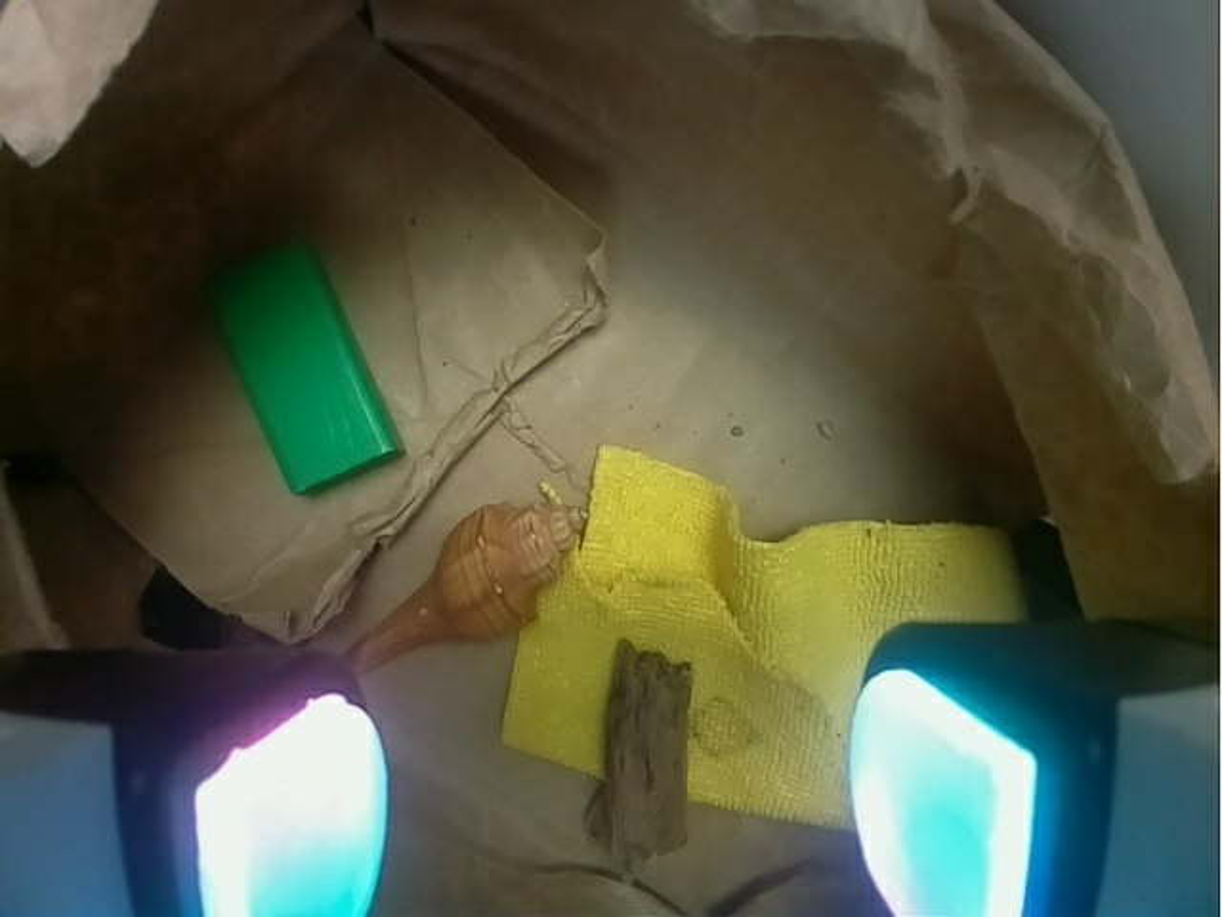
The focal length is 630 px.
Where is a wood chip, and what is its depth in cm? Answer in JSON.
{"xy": [644, 751], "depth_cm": 16.4}
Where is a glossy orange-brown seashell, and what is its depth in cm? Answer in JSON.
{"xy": [480, 575], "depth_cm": 15.7}
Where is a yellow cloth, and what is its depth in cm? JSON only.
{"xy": [764, 612], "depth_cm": 16.1}
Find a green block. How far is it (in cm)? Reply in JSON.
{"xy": [302, 369], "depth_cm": 16.0}
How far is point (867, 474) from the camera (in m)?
0.190
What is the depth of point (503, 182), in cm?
17.3
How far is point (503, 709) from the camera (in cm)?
18.5
